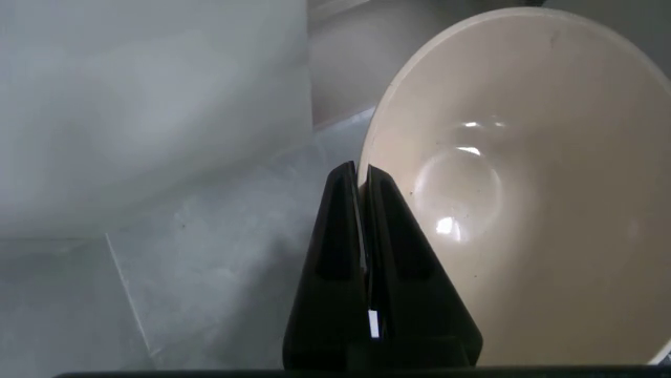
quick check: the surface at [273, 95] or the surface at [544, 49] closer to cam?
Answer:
The surface at [544, 49]
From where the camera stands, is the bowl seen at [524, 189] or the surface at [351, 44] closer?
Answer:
The bowl seen at [524, 189]
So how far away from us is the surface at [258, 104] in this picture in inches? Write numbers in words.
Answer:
Fifteen inches
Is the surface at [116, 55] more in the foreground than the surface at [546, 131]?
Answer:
No
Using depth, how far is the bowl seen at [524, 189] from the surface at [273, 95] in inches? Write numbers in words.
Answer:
Eleven inches
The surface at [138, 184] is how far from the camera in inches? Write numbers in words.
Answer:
Seventeen inches
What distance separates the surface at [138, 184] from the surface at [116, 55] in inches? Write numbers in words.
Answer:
Ten inches
